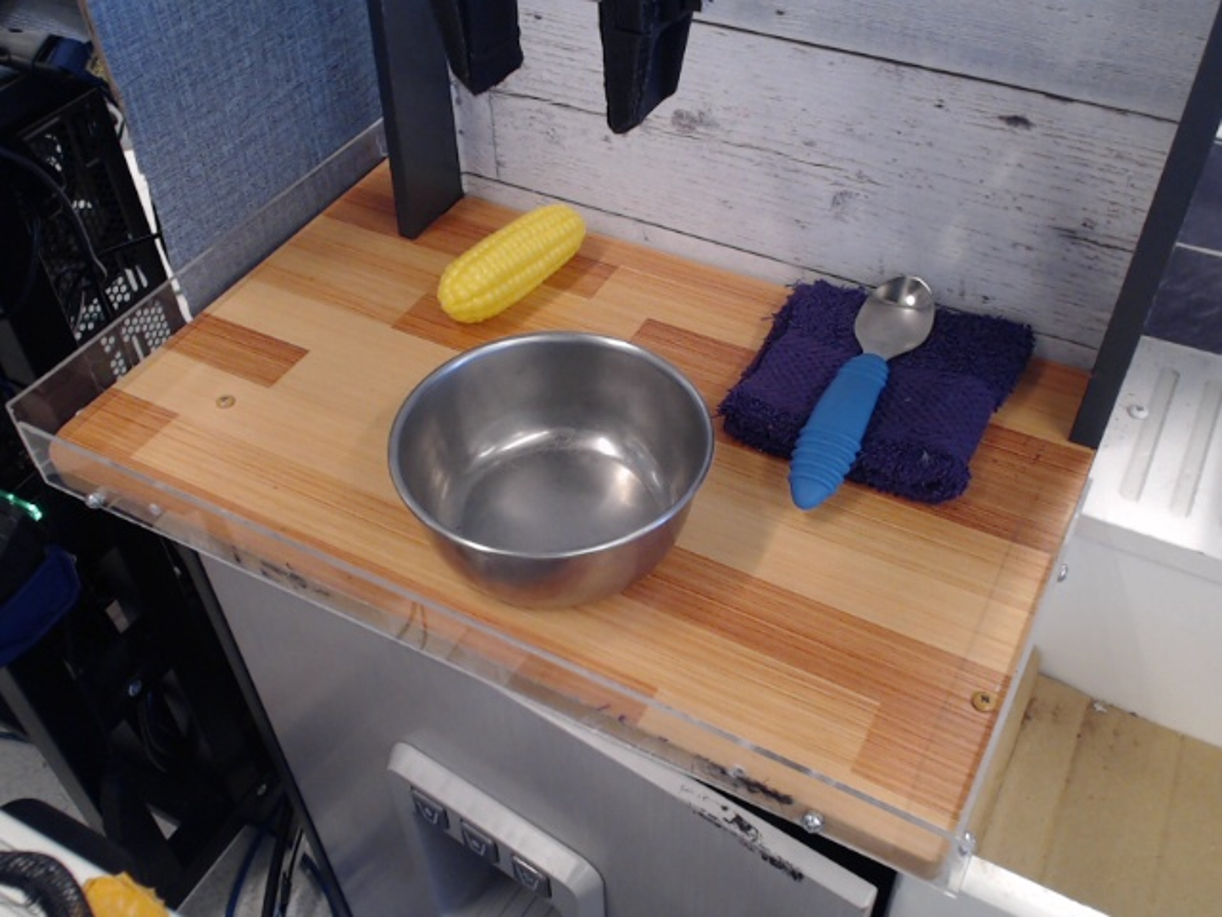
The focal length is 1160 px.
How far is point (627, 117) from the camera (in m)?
0.340
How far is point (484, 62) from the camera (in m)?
0.369
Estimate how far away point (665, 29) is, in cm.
32.4
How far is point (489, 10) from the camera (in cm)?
36.2
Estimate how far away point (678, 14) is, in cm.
31.6
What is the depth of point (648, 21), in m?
0.315
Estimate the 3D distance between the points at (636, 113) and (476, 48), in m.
0.062
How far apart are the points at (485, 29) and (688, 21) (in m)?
0.068
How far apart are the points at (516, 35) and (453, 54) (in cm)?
2.6
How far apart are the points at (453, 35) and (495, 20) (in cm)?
1.7
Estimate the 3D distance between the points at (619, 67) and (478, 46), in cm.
5.9
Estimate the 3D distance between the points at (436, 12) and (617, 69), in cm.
6.6
